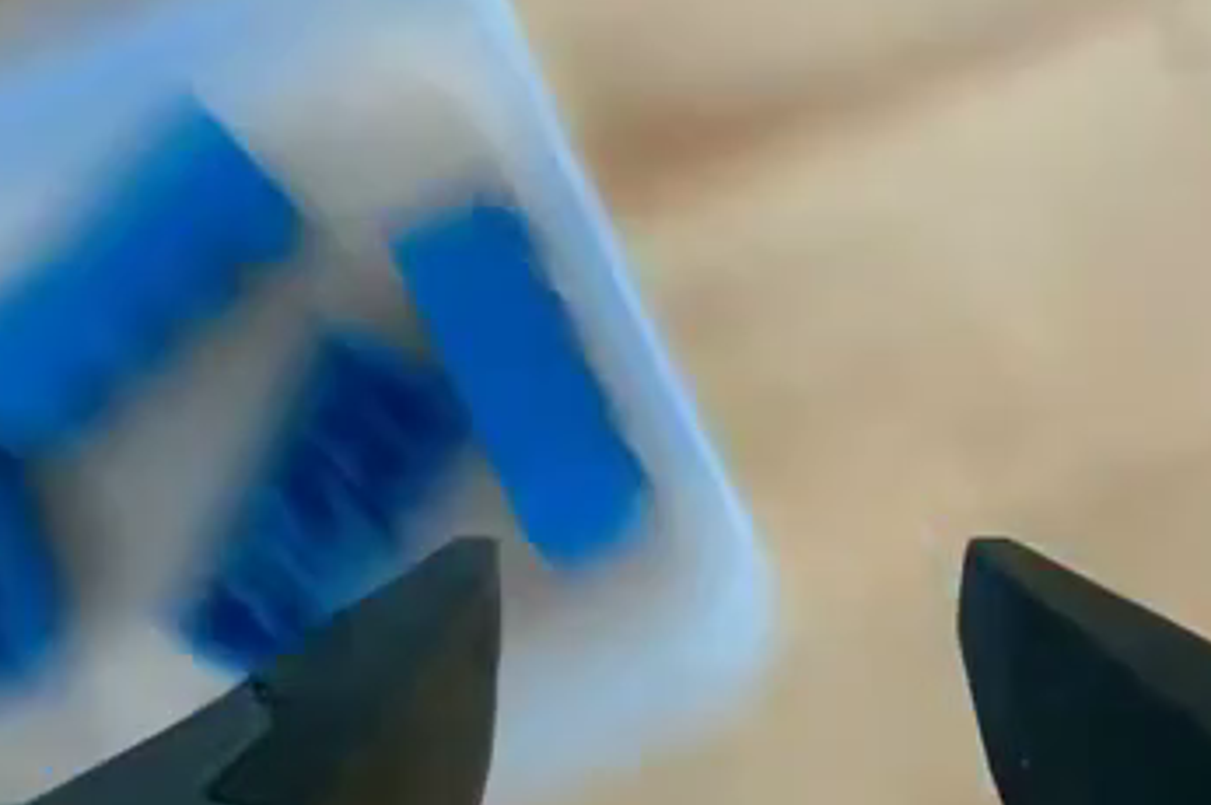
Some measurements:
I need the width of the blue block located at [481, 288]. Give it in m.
0.022 m.
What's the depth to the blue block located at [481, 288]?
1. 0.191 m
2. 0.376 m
1
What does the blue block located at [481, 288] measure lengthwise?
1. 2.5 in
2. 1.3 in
1
